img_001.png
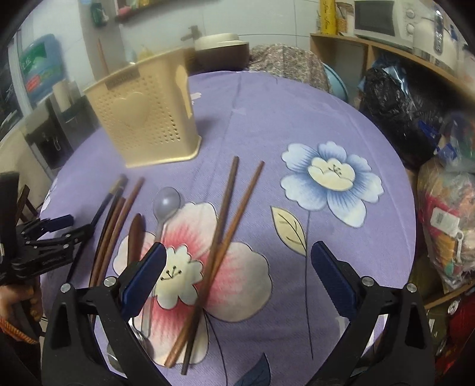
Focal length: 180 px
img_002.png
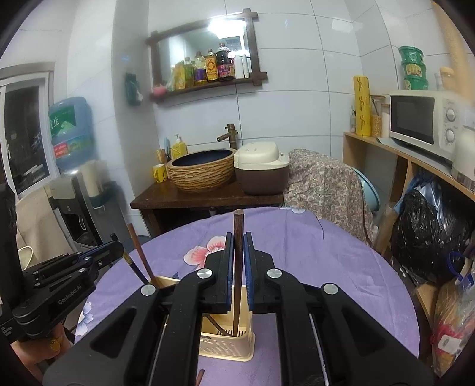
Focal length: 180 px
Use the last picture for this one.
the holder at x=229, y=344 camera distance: 15.3 centimeters
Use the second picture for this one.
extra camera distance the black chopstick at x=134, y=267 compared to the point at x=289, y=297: 12.2 centimeters
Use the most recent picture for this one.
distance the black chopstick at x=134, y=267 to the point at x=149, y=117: 116.0 centimeters
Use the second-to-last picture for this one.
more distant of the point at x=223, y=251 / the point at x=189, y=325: the point at x=223, y=251
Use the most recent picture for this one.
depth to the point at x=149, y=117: 106.3 centimeters
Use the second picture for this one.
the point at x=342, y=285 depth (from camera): 30.5 centimeters
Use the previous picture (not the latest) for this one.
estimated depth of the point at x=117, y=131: 21.2 centimeters
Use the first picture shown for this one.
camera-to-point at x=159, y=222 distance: 19.0 centimeters
